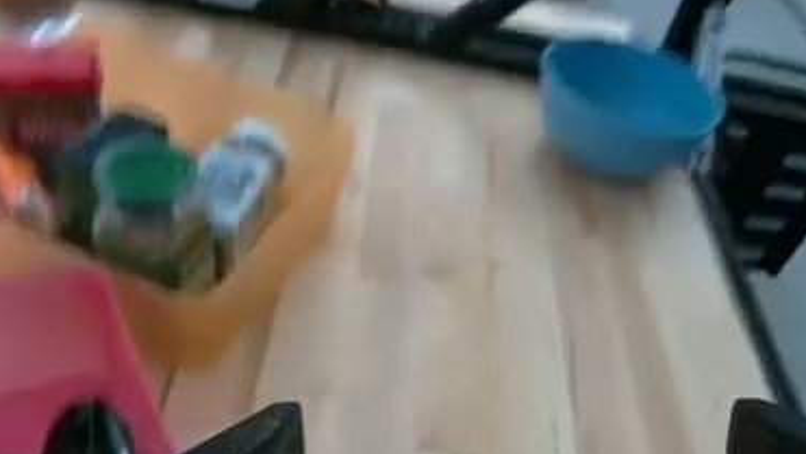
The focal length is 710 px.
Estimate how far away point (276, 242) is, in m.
0.388
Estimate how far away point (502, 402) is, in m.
0.408
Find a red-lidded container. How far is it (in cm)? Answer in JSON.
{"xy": [35, 79], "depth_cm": 37.4}
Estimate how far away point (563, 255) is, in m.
0.514
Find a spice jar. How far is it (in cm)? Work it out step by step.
Location: (150, 233)
Edge pixels: (151, 278), (160, 144)
Apparent span = sqrt((160 - 151)^2 + (278 - 144)^2) = 134 px
Physical span ≈ 6.4 cm
Distance = focal length * physical span / apparent span = 710 * 6.4 / 134 = 33.9 cm
